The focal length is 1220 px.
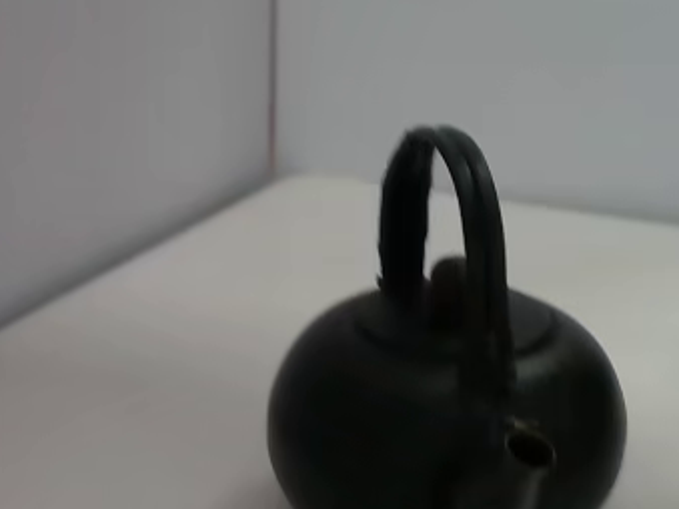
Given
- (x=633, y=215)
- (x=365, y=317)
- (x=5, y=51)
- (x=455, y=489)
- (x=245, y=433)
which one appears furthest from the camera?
(x=633, y=215)

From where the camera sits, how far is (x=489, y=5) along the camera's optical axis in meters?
0.833

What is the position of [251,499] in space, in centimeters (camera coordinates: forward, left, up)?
(47.2, 3.4, -9.5)

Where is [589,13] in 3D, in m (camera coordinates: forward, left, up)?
(0.813, -0.166, 0.160)

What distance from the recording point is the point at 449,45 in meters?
0.851

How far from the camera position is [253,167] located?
886 mm

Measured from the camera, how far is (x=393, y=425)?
0.393 meters

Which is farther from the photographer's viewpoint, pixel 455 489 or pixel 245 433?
pixel 245 433

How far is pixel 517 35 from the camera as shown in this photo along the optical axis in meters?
0.833

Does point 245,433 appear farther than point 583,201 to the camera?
No

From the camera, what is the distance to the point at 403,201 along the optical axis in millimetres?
430

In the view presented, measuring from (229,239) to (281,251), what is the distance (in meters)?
0.039

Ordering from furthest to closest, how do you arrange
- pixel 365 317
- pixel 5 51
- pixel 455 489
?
pixel 5 51, pixel 365 317, pixel 455 489

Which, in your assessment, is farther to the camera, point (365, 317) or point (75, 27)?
point (75, 27)

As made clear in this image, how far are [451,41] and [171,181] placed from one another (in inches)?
8.67

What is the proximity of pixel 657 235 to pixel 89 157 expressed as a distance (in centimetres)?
36.9

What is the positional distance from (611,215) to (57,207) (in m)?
0.388

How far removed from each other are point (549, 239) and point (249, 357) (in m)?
0.268

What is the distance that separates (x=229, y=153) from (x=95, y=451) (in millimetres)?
372

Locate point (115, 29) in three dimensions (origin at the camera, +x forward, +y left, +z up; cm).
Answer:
(69.3, 12.2, 12.3)

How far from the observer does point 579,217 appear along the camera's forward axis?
83.9 centimetres

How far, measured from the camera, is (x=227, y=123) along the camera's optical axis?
0.837 meters

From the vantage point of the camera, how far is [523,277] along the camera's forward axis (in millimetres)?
722
